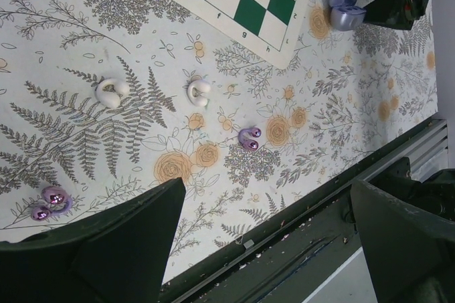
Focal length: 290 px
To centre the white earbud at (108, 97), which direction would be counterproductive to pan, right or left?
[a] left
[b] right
b

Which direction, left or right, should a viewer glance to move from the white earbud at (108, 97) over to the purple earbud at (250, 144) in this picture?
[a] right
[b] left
a

